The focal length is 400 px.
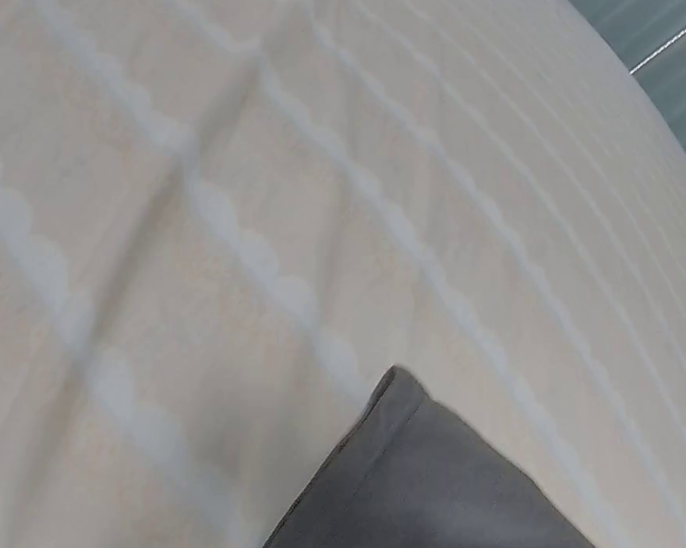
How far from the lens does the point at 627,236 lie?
0.369 meters

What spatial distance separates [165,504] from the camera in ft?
0.380

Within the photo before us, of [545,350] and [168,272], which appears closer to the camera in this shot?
[168,272]

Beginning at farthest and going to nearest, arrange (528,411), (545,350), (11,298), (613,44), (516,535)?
(613,44) > (545,350) > (528,411) > (516,535) > (11,298)

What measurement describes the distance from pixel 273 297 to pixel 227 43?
0.166m

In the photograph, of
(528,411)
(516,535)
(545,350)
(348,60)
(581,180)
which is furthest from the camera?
(581,180)

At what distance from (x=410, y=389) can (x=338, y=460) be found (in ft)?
0.142

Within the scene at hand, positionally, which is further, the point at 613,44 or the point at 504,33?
the point at 613,44

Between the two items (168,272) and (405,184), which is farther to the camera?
(405,184)

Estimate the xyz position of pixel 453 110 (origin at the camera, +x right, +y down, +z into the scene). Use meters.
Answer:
(0.081, -0.127, 0.302)

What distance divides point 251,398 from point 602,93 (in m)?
0.732

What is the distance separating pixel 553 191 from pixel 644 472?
0.239 metres

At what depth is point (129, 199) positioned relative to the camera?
16.1 centimetres

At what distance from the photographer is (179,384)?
137mm

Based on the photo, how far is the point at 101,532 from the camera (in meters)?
0.103

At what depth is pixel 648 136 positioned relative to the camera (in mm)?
652

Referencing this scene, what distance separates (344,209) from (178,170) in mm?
81

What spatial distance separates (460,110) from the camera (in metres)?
0.308

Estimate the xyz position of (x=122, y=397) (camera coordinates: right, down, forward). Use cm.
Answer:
(-7.8, 4.0, 12.7)

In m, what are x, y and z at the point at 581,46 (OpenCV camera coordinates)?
(0.447, -0.470, 0.696)

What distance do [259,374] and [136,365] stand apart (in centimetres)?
4.6

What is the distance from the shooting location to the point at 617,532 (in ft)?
0.643

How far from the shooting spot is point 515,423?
0.196 metres
